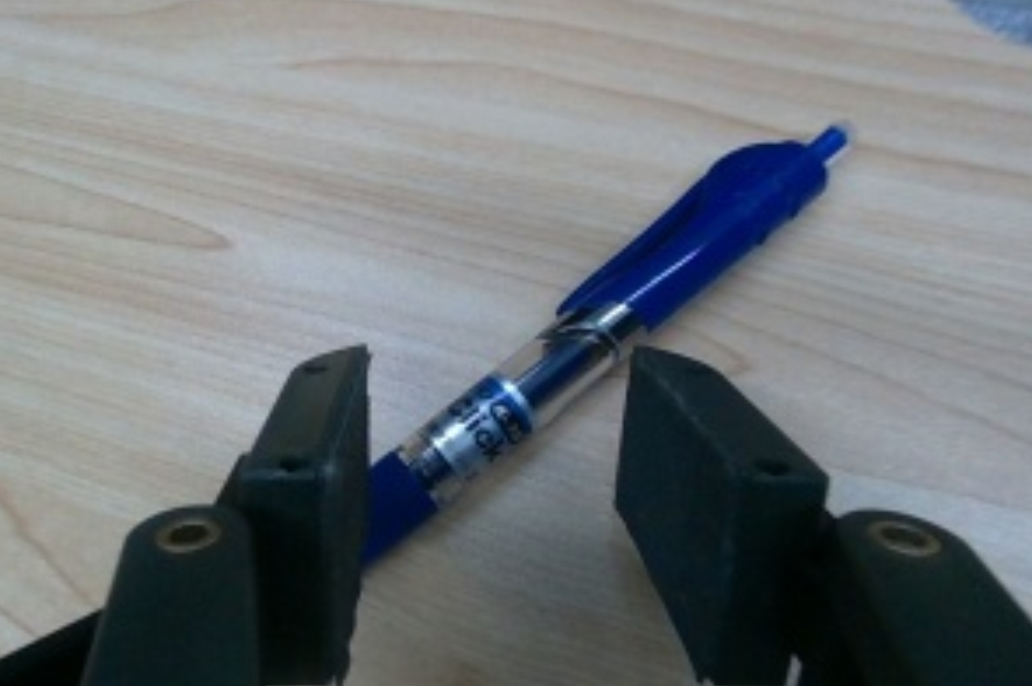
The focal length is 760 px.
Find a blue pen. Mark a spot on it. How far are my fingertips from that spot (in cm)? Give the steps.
Where the fingertips would meet: at (482, 421), depth ~ 11.2 cm
Blue pen: at (760, 183), depth ~ 12.6 cm
Ahead = object depth - fingertip depth = 12.6 - 11.2 = 1.4 cm
Right of the fingertips ~ 4.8 cm
Down from the fingertips ~ -3.9 cm
Total distance = sqrt(ahead**2 + right**2 + down**2) = sqrt(1.4**2 + 4.8**2 + (-3.9)**2) = 6.3 cm
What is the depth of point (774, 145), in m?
0.13
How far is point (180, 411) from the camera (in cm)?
13.7
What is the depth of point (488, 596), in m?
0.12
